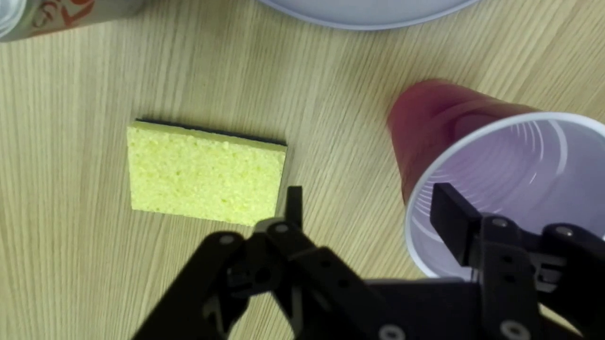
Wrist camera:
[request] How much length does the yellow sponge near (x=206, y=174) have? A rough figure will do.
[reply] Roughly 4 inches.
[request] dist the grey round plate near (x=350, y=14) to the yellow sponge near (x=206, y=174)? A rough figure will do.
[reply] Roughly 6 inches.
